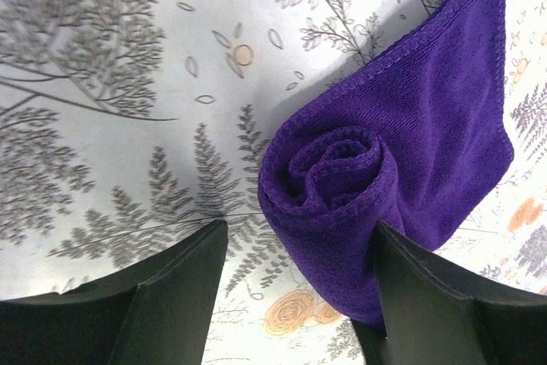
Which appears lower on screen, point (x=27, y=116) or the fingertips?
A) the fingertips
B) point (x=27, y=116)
A
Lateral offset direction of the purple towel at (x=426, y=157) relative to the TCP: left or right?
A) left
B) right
B
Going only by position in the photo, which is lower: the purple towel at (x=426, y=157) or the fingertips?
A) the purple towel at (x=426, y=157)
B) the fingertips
B
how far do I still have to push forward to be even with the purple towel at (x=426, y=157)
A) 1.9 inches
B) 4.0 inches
A
